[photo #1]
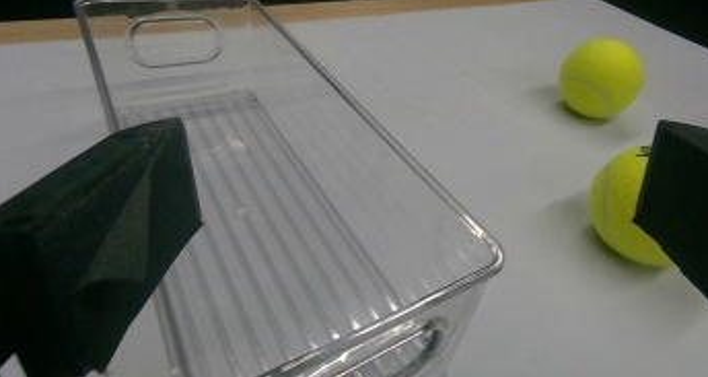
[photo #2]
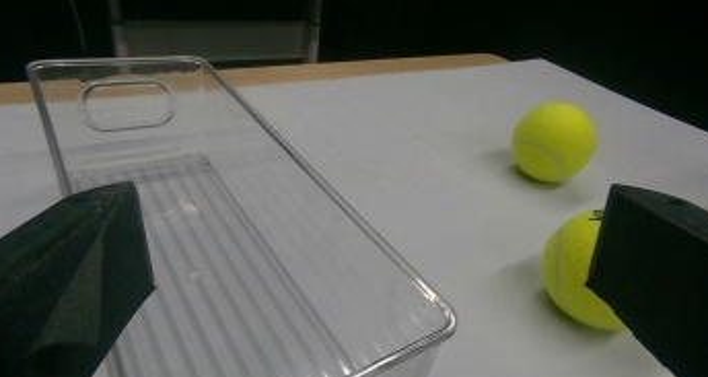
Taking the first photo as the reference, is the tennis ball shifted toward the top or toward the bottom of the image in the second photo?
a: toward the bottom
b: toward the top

a

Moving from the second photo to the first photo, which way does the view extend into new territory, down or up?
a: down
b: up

a

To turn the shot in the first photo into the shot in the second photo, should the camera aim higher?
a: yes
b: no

a

